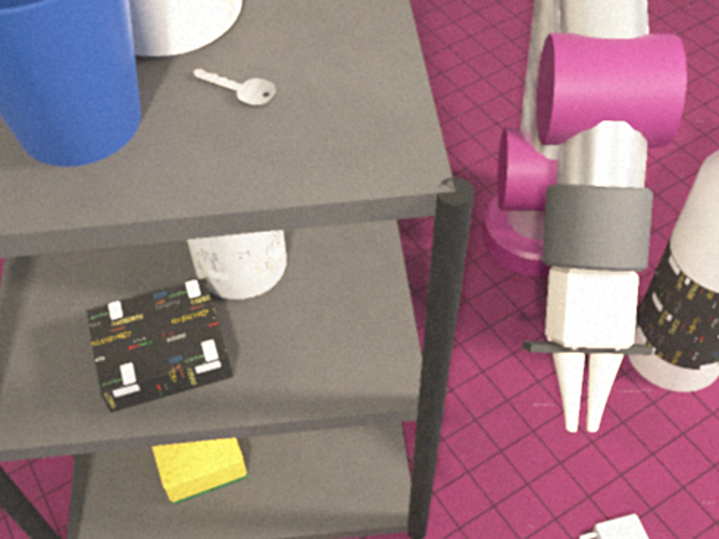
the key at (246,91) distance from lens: 0.426 m
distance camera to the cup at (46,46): 0.335 m
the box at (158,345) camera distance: 0.552 m
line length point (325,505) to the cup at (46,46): 0.501 m
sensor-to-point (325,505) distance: 0.733 m
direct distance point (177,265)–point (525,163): 0.348 m
